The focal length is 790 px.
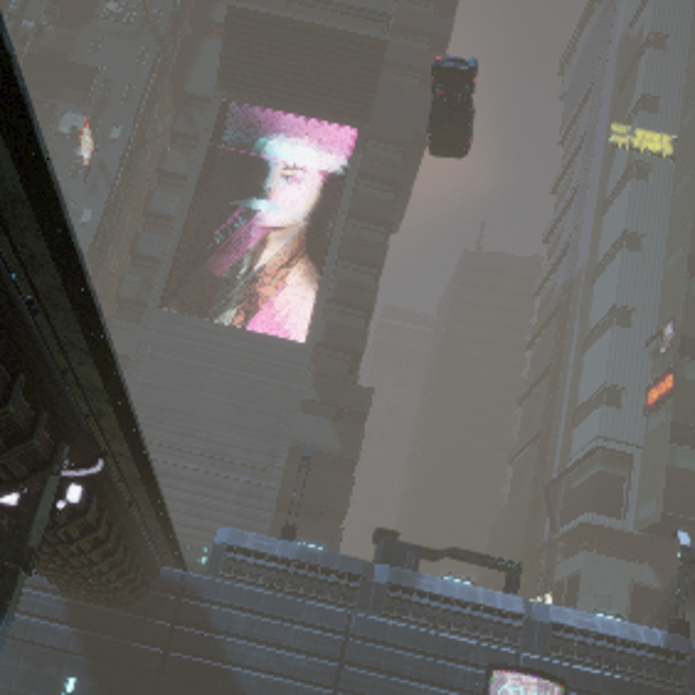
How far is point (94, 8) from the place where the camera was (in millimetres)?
57924

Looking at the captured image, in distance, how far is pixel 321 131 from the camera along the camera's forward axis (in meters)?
70.8

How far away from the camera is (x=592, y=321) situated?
2396 inches

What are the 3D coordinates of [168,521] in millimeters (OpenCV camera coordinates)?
(-4906, 4779, 20741)

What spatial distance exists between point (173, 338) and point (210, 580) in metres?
18.9

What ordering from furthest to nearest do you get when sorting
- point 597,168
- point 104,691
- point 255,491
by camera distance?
point 597,168 → point 255,491 → point 104,691

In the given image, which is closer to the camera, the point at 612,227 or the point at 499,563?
the point at 499,563

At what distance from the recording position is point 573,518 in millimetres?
53946

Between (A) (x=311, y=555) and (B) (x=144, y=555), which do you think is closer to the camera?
(B) (x=144, y=555)

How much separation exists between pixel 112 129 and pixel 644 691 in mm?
42060

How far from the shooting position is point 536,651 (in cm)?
2703

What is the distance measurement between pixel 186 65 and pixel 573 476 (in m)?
37.8

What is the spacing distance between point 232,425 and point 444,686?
19.2m

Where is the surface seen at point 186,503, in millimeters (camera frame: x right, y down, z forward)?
(-8186, 7968, 38507)

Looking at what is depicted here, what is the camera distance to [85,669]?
24505 mm

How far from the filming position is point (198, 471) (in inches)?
1549

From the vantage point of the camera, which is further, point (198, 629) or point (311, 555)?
point (311, 555)

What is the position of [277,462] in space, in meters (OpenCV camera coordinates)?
(-3.68, 6.05, 40.13)

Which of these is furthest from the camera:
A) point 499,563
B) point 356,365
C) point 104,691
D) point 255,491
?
point 356,365

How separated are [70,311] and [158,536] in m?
13.6

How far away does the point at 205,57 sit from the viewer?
181ft

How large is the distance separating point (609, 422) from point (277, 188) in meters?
32.2

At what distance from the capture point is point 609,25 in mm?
82620
